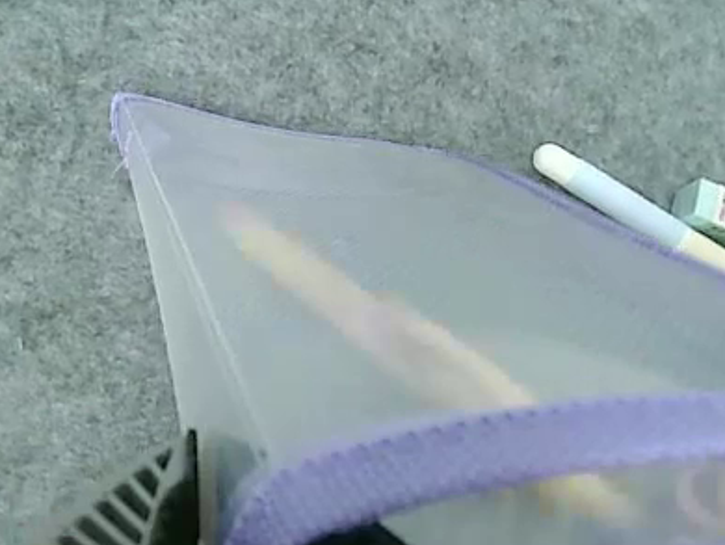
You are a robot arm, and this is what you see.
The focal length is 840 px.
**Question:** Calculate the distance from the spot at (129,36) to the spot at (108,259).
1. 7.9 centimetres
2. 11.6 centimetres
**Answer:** 1

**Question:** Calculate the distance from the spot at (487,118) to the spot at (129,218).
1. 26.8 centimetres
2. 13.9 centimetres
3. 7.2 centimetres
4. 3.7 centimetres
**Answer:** 2

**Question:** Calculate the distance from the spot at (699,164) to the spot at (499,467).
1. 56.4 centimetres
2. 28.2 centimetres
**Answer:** 2

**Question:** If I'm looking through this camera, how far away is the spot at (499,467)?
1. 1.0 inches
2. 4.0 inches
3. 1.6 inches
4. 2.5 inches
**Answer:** 2

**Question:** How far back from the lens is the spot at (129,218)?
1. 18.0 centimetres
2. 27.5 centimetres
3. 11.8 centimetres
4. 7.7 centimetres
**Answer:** 2

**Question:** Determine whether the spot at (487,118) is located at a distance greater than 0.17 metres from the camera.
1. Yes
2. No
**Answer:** 1

